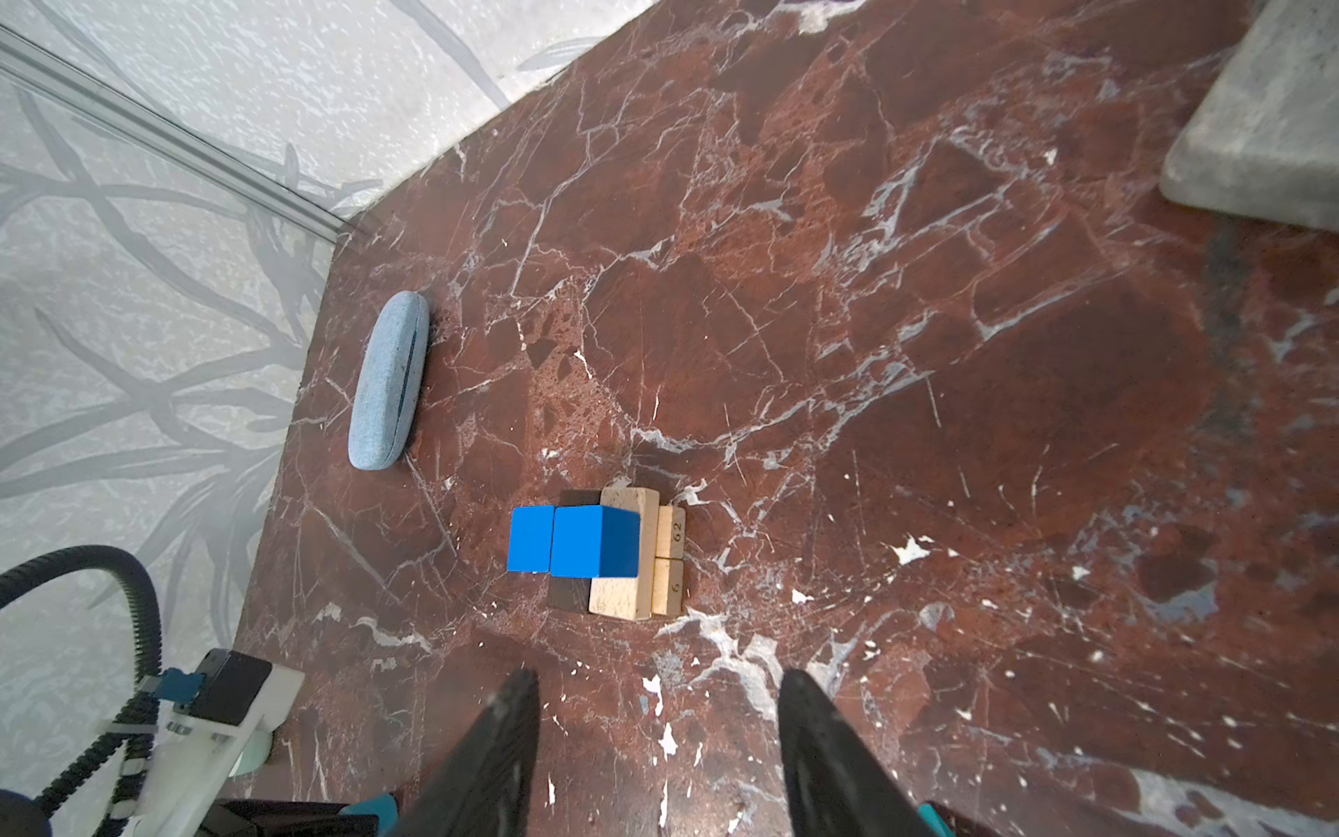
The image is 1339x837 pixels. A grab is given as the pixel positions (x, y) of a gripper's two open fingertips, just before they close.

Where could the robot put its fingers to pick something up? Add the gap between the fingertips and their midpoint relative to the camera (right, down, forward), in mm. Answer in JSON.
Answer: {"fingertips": [[587, 623], [598, 447]], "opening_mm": 85, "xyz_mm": [-32, 54, 249]}

